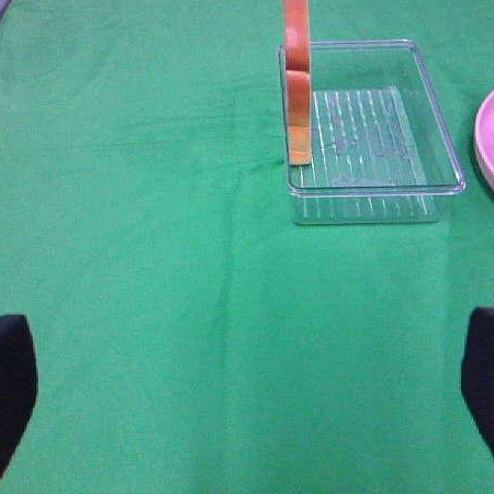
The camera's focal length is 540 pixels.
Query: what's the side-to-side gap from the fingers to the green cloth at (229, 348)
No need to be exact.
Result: Approximately 1 centimeter left.
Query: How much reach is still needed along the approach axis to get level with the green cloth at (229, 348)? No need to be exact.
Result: Estimated 22 centimeters.
